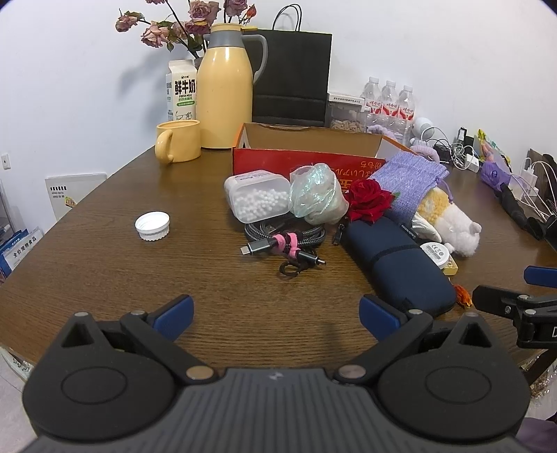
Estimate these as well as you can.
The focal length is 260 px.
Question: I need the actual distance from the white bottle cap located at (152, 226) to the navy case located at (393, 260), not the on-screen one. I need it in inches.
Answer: 9.8 inches

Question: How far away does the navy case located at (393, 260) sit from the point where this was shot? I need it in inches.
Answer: 8.7 inches

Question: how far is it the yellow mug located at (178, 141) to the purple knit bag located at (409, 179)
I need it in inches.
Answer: 16.6 inches

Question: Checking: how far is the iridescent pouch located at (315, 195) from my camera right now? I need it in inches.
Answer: 9.9 inches

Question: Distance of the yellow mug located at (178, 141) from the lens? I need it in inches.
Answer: 18.5 inches

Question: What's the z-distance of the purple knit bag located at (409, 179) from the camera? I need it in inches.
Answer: 10.9 inches

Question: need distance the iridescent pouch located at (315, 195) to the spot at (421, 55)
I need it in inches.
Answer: 32.4 inches

